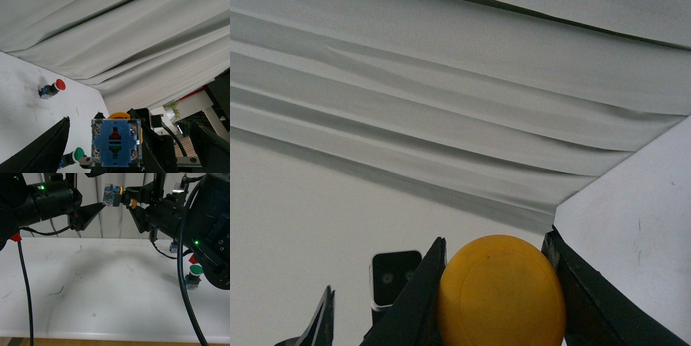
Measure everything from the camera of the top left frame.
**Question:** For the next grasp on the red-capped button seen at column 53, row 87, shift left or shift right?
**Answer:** left

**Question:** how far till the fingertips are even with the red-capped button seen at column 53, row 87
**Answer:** approx. 29.7 centimeters

